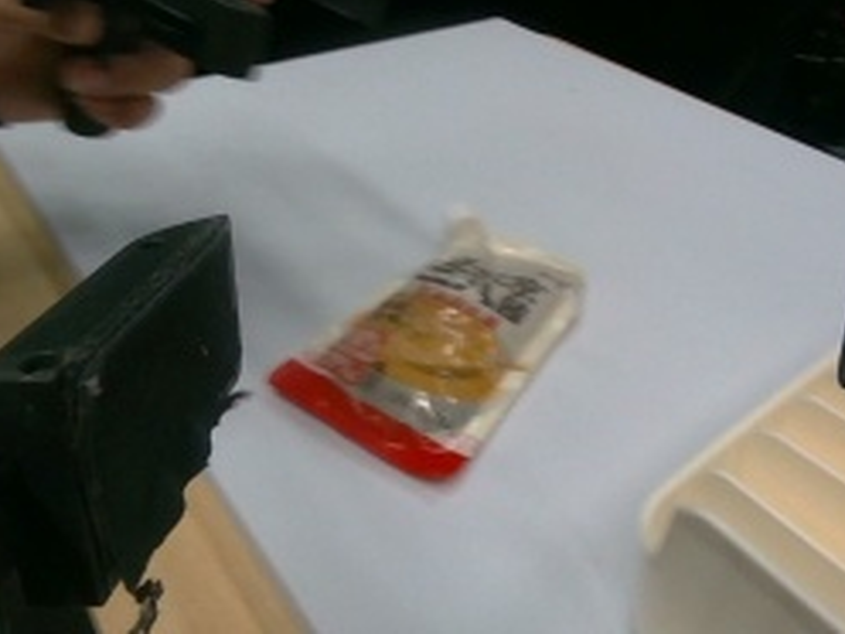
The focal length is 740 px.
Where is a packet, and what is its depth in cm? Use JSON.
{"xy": [413, 376], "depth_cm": 32.3}
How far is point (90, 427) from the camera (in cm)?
6.3
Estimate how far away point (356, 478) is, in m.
0.29
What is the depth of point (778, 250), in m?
0.45
